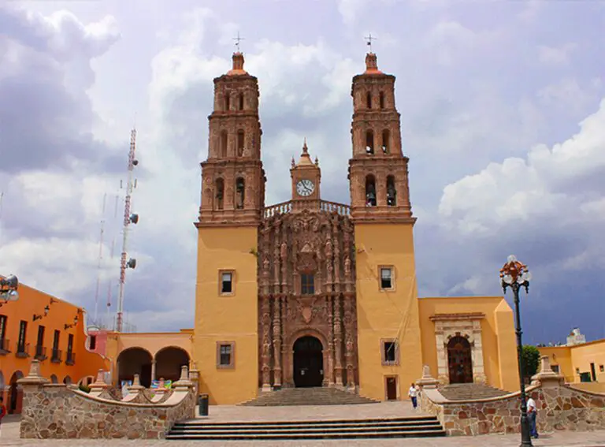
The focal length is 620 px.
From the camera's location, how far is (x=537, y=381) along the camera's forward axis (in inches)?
733

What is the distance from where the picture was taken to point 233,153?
34.5m

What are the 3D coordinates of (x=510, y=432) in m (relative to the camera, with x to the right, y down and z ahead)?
(5.96, 6.00, 17.80)

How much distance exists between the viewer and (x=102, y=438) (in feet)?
59.4

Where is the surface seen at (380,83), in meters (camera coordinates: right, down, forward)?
(4.50, -8.05, 35.56)

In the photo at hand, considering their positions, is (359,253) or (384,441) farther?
(359,253)

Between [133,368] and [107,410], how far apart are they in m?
22.8

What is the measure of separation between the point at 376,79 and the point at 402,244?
9988 mm

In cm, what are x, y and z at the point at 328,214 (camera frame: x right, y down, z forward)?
(136, -46, 3300)

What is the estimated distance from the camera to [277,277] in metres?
32.0

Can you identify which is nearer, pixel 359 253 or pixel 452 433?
pixel 452 433

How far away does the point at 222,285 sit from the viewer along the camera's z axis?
32.2 metres

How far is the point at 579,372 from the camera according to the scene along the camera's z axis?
40.0 metres

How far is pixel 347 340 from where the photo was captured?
31062 millimetres

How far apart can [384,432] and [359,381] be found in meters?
12.4

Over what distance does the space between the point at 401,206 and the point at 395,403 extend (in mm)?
10171

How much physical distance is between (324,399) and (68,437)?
43.2 ft

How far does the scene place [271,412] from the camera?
2398 centimetres

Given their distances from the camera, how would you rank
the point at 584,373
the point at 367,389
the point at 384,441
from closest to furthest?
1. the point at 384,441
2. the point at 367,389
3. the point at 584,373

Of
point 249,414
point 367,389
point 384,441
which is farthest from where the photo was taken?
point 367,389

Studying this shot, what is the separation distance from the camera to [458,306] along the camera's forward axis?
31.7m

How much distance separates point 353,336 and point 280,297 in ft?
13.6

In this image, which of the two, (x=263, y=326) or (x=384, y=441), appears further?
(x=263, y=326)
